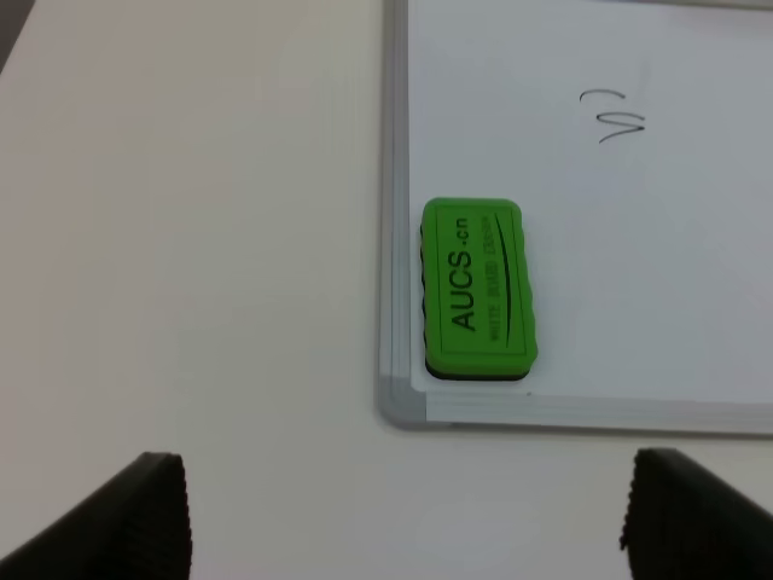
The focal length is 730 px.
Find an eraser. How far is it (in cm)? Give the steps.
Position in the image: (475, 290)
Edges: (424, 291), (529, 286)
Size in the image = √((529 - 424)² + (291 - 286)²) = 105 px
True size ≈ 5.9 cm
Depth = focal length × true size / size in the image = 730 × 5.9 / 105 = 41.0 cm
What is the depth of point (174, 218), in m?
0.451
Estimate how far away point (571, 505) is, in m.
0.369
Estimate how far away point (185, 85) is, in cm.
50.7
